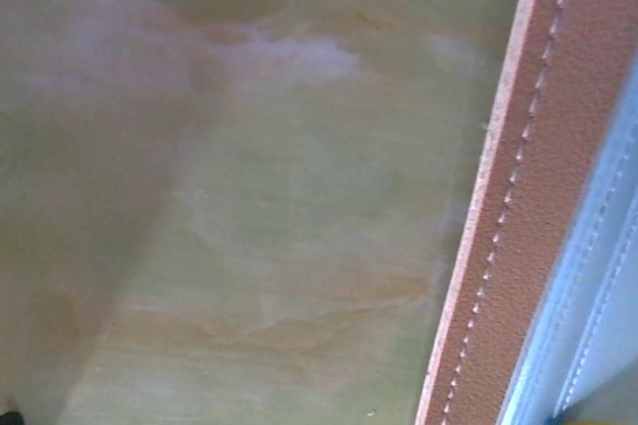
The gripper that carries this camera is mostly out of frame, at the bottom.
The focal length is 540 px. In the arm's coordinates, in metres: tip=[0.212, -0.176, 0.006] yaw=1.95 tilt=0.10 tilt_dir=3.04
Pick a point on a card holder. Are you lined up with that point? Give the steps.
Card holder: pixel (528, 230)
Where the gripper would land: (287, 410)
Error right in the image ≈ 0.031 m
Error up in the image ≈ 0.038 m
Image right, in the arm's axes = (cos(yaw), sin(yaw)) = (cos(1.95), sin(1.95)) = (-0.370, 0.929)
Image up, in the arm's axes = (-sin(yaw), cos(yaw)) = (-0.929, -0.370)
Move = error right × image right + error up × image up = 0.031 × (-0.370, 0.929) + 0.038 × (-0.929, -0.370) = (-0.047, 0.015) m
Target = tip + move = (0.212, -0.176) + (-0.047, 0.015) = (0.165, -0.161) m
Length of the move = √((-0.047)² + 0.015²) = 0.049 m
Lined up (within 0.02 m)? 0.049 ≥ 0.02, so no
